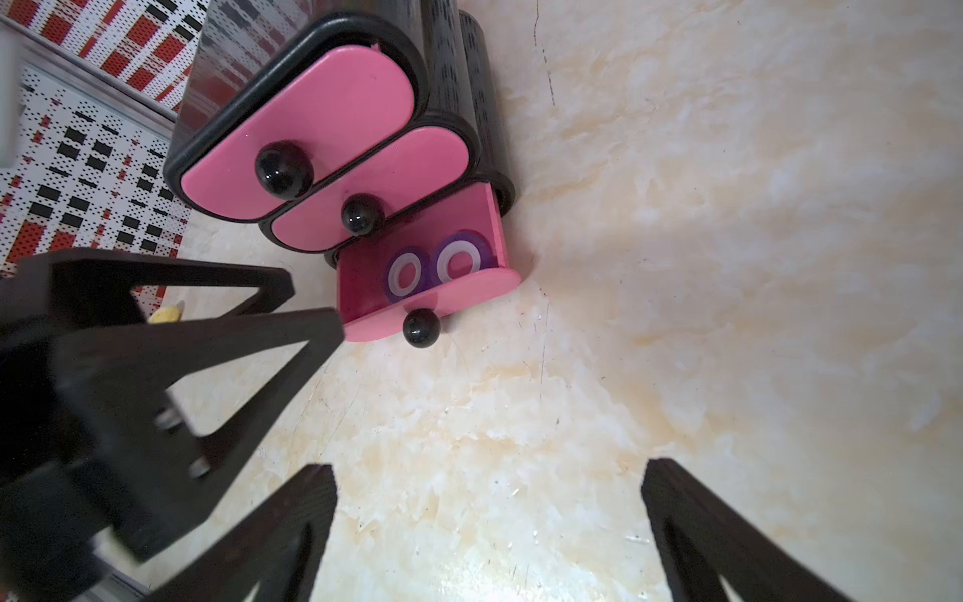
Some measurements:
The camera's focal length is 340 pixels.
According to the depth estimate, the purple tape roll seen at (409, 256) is 31.9 centimetres from the camera.
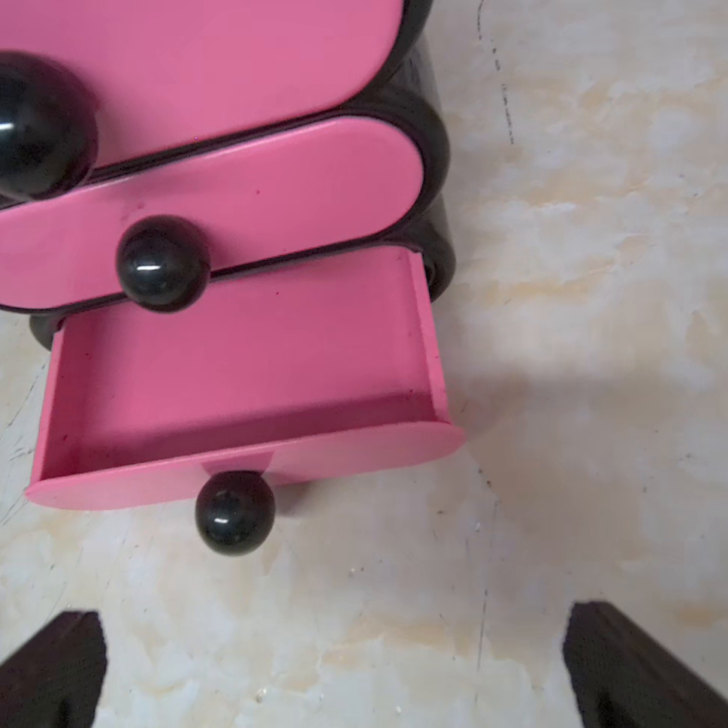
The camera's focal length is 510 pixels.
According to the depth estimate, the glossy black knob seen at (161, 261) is 16.6 centimetres from the camera.
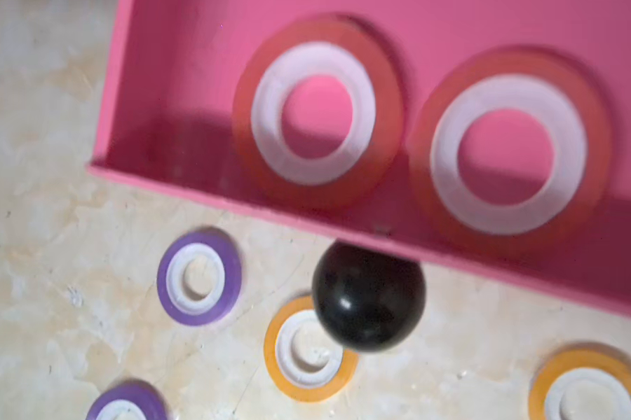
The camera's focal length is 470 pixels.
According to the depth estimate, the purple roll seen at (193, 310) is 29.4 centimetres from the camera.
